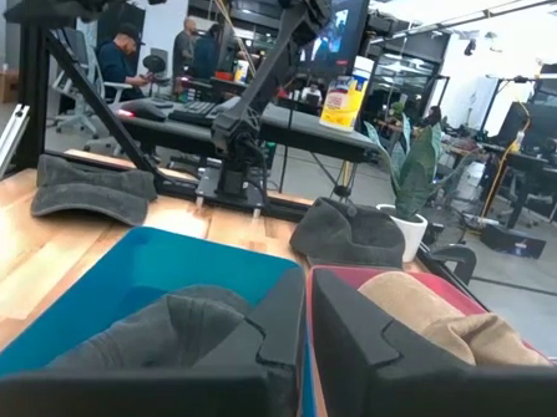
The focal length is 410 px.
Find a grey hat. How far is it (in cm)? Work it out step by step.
Pixel: (110, 193)
Edge pixels: (37, 185), (148, 202)
Apparent size = sqrt((148 - 37)**2 + (202 - 185)**2) = 112 px
Physical size ~ 16.3 cm
Distance from the camera = focal length * physical size / apparent size = 410 * 16.3 / 112 = 59.7 cm
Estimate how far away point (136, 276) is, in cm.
43.7
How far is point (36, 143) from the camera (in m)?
0.695
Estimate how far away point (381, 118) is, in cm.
474.8
